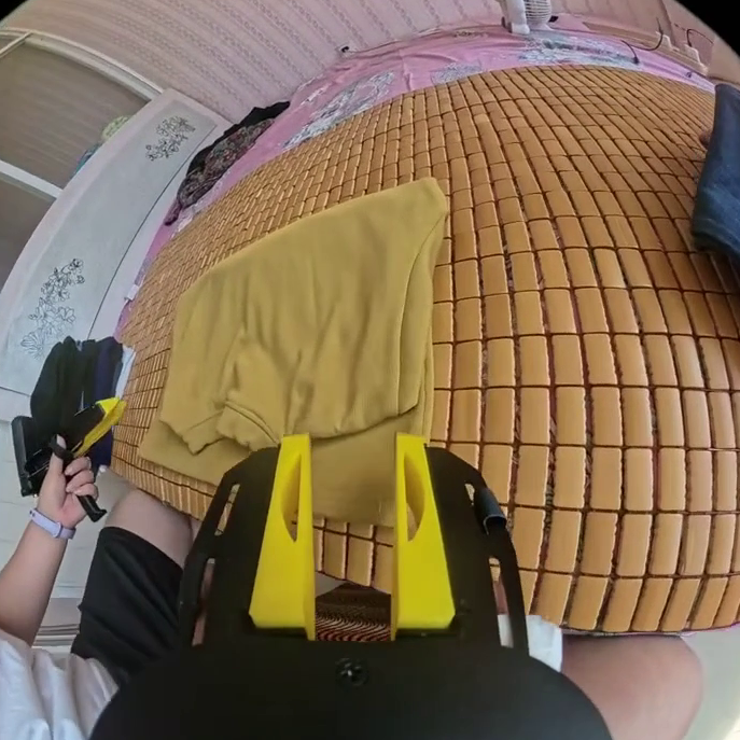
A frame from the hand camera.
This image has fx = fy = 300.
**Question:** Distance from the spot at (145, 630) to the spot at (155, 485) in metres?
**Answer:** It's about 0.22 metres.

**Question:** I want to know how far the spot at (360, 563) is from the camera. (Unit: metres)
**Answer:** I'd say 0.18 metres.

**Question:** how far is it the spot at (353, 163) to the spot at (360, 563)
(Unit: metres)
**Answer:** Just about 0.50 metres.

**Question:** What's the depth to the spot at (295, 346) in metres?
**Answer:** That's 0.26 metres.

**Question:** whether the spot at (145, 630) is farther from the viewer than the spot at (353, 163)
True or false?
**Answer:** False

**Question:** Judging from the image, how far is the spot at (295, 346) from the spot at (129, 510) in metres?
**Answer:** Roughly 0.40 metres in a straight line.

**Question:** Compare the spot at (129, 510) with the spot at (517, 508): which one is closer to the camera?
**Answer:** The spot at (517, 508) is closest.

